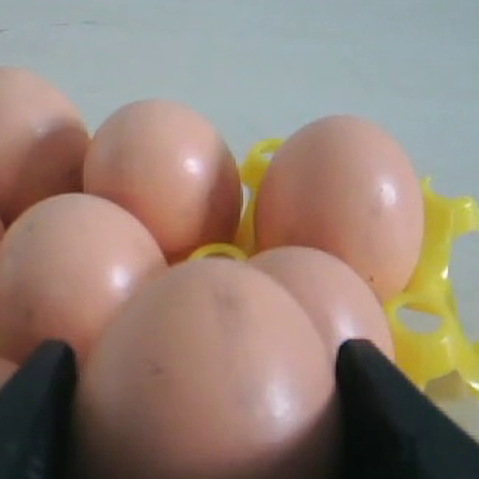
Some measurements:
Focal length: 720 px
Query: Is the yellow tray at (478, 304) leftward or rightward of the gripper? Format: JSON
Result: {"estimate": "right"}
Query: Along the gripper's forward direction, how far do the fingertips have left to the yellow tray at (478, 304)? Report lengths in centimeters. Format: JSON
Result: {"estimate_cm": 9.7}
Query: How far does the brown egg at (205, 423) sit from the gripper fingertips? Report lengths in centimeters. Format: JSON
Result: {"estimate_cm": 3.1}
